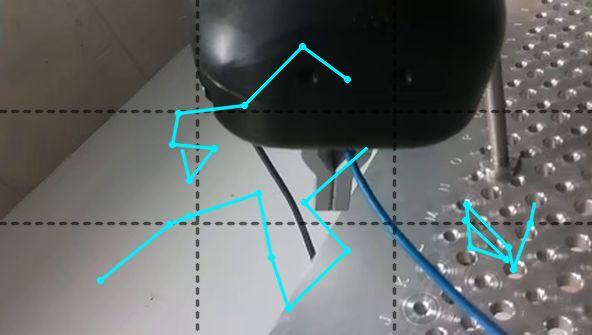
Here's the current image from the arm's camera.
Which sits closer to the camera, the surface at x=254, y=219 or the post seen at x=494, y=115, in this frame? The post seen at x=494, y=115.
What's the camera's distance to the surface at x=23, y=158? 2.06 meters.
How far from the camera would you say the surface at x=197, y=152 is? 1.69 meters.
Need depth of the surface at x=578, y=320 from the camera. 0.16 meters.
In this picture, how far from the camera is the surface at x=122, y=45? 2.32 meters.
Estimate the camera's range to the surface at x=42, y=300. 1.42 meters.
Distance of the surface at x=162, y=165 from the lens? 1.72 meters.
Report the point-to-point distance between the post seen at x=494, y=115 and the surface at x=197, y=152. 1.58 meters.
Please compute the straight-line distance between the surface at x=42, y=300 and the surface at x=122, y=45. 1.45 meters.
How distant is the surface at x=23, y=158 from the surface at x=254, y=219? 1.45 meters.
